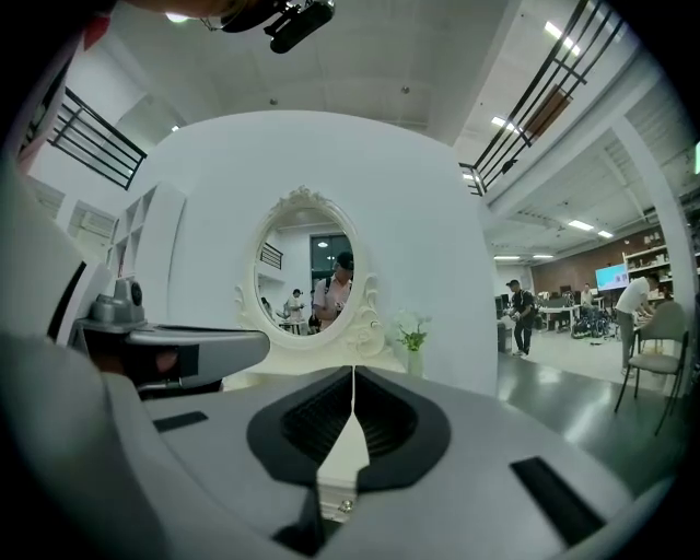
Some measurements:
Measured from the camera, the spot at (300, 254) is 71cm away.
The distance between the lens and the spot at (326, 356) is 59cm.
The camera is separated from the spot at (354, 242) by 65cm.
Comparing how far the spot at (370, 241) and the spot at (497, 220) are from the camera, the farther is the spot at (497, 220).
